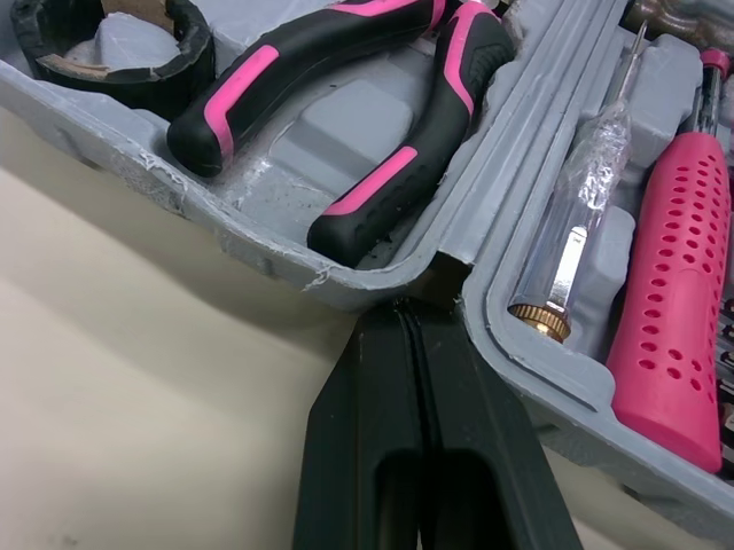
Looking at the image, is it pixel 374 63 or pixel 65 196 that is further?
pixel 374 63

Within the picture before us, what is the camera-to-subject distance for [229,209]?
0.08m

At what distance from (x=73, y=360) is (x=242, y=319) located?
32 millimetres

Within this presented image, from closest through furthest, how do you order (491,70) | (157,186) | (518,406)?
(518,406), (157,186), (491,70)

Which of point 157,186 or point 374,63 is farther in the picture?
point 374,63

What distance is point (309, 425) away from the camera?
64 mm

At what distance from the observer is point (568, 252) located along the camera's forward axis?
0.09m

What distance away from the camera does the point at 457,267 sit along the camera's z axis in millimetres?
82

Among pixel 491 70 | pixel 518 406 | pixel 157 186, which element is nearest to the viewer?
pixel 518 406

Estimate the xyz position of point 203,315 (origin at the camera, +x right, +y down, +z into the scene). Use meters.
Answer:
(-0.033, 0.008, 0.095)

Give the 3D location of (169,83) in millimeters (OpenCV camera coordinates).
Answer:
(-39, -40, 93)

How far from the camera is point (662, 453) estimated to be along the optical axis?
0.235ft

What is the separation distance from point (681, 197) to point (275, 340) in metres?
0.10

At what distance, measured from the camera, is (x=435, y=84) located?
4.32 inches

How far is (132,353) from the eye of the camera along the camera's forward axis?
0.09 meters

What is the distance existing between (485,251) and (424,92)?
6.0 centimetres

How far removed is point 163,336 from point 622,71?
5.68 inches

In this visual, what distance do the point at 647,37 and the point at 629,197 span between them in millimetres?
74

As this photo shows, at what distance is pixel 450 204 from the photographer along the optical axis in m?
0.09

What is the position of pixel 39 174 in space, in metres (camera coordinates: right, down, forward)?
(-0.071, -0.022, 0.100)

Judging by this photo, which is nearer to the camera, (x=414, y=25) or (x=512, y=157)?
(x=512, y=157)

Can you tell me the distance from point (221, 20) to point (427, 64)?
0.06 m

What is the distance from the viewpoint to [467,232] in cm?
8.5
